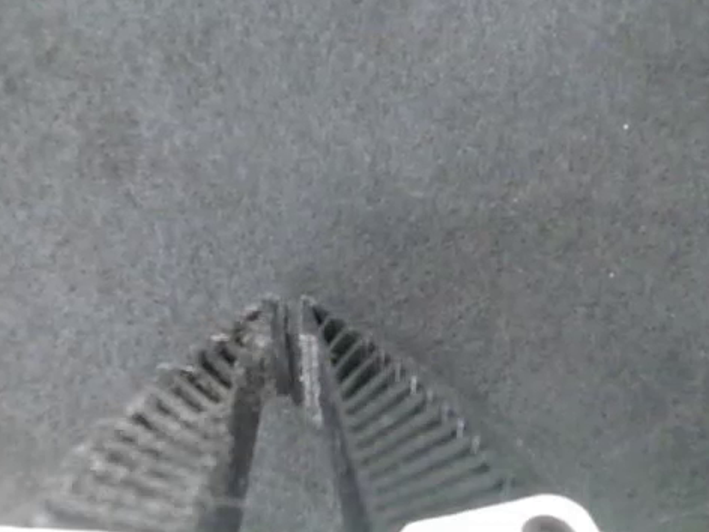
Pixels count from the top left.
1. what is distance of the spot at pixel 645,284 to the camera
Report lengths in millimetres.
134
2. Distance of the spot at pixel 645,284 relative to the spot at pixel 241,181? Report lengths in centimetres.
8.0
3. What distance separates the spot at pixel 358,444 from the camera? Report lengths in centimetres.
9.5
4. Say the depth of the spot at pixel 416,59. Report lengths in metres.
0.123
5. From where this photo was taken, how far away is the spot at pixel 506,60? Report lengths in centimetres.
12.4
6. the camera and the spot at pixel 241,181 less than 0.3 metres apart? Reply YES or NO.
YES
